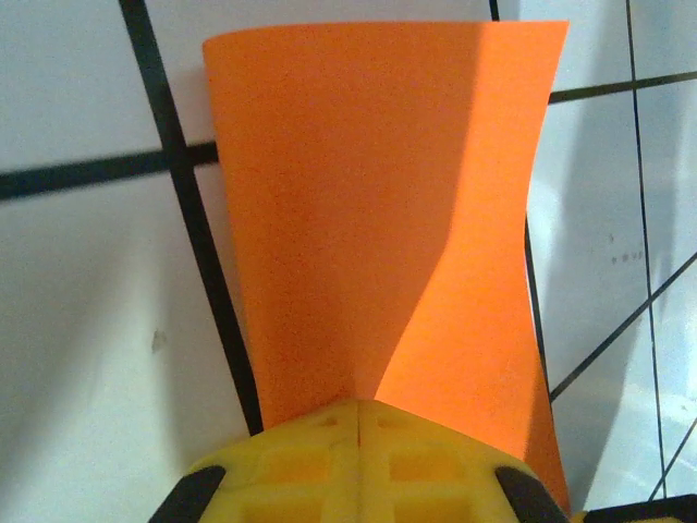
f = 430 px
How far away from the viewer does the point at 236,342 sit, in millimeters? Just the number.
79
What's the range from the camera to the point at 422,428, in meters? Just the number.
0.076
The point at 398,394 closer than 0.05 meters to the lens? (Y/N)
N
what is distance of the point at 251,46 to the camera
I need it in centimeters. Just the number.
7.5
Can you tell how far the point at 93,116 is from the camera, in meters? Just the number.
0.064
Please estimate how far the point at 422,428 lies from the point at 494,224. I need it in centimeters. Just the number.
7.0
